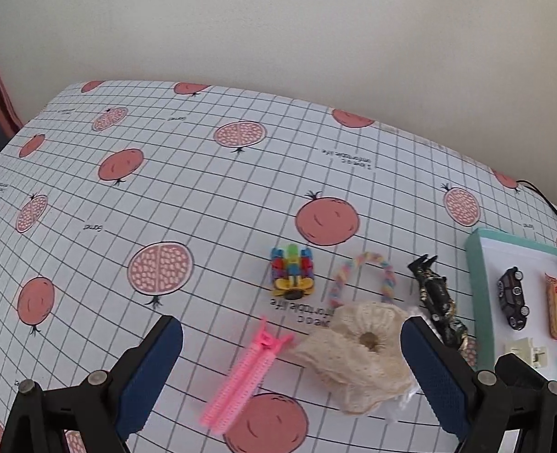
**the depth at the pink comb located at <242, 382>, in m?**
0.18

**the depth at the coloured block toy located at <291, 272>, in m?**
0.22

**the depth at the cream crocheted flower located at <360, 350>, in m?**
0.17

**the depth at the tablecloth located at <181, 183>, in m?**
0.31

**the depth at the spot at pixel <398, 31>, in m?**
0.30

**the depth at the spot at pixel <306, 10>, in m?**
0.32

